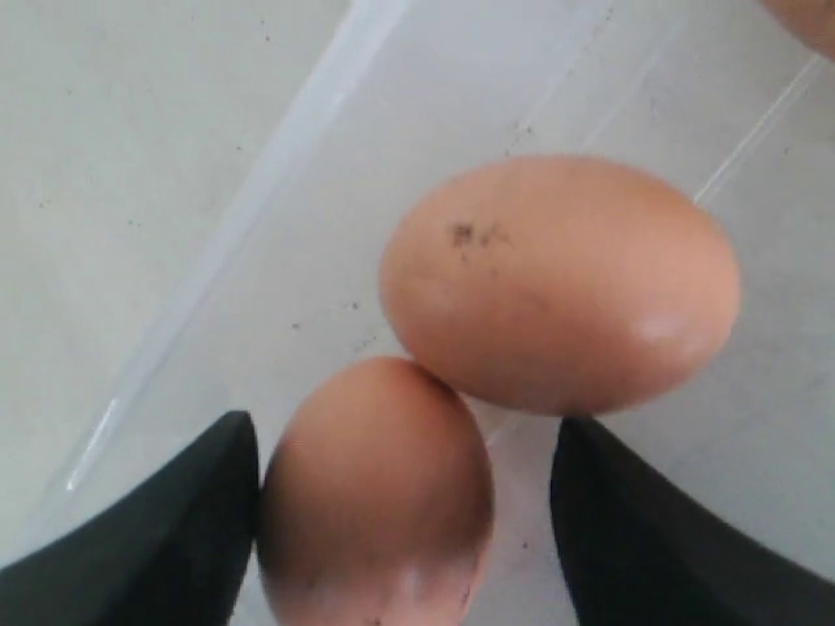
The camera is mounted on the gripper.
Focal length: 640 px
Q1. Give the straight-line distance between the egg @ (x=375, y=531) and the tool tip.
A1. The egg @ (x=375, y=531) is 2.6 centimeters away.

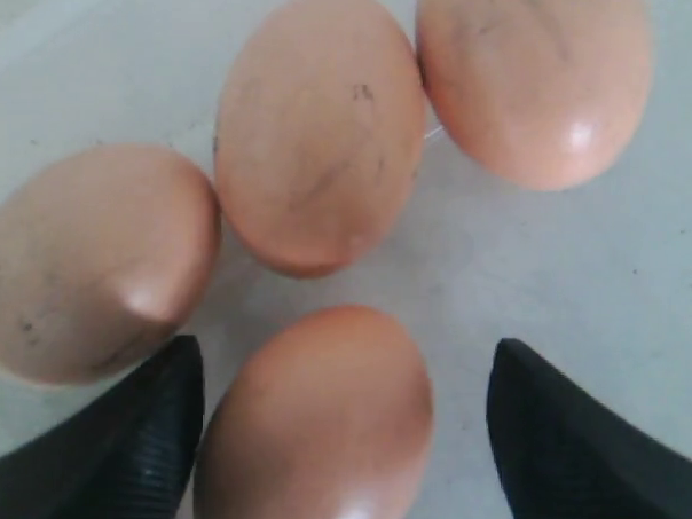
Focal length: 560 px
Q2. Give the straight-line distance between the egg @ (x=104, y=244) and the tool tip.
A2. The egg @ (x=104, y=244) is 5.6 centimeters away.

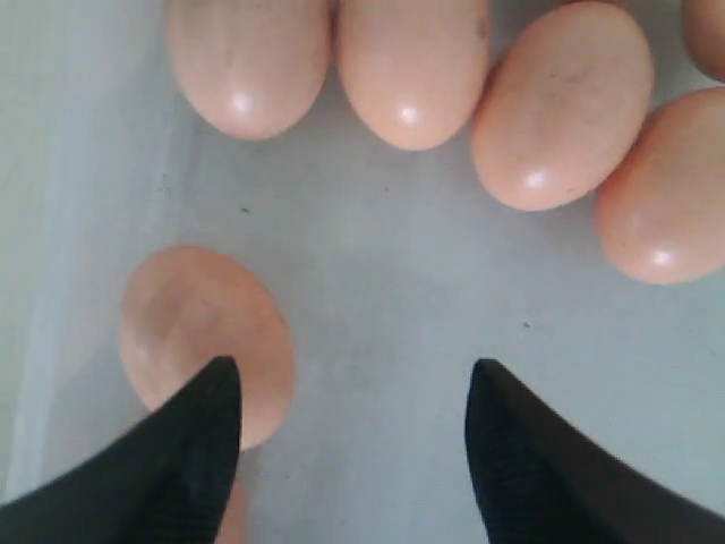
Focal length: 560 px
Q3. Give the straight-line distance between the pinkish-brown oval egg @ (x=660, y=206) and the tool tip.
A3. The pinkish-brown oval egg @ (x=660, y=206) is 9.3 centimeters away.

